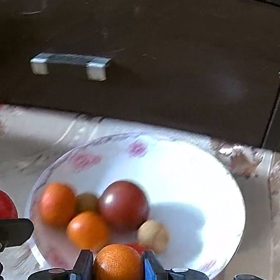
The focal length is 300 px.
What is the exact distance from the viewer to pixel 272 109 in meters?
0.304

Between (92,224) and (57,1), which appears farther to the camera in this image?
(57,1)

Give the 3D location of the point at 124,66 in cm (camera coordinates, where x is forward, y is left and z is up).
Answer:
(32.6, 1.6, 8.2)

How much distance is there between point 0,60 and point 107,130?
177mm

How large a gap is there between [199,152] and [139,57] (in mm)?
119

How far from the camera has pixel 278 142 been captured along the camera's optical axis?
0.318m

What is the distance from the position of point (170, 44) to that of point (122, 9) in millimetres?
62

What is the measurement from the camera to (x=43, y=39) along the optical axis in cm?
33.0

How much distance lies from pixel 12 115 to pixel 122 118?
0.503 ft

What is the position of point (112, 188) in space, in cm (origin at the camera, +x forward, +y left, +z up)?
(24.1, 2.2, -3.9)

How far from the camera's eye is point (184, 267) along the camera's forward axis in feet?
0.725

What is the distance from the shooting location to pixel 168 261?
0.751 ft

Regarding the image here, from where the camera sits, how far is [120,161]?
312 mm

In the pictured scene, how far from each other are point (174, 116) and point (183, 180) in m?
0.084

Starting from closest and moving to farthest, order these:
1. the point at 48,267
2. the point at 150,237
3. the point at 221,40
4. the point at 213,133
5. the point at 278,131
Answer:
1. the point at 48,267
2. the point at 150,237
3. the point at 221,40
4. the point at 278,131
5. the point at 213,133

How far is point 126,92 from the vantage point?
13.50 inches

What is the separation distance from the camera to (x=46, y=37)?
32.9 cm

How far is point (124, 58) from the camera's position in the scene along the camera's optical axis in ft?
1.051

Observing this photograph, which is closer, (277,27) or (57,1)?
(277,27)

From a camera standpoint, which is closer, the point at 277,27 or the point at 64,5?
the point at 277,27

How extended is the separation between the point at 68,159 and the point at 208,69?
0.170 m

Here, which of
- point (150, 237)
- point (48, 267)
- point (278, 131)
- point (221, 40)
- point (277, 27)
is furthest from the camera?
point (278, 131)

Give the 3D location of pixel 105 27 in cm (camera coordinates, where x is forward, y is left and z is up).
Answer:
(30.6, 3.5, 12.2)
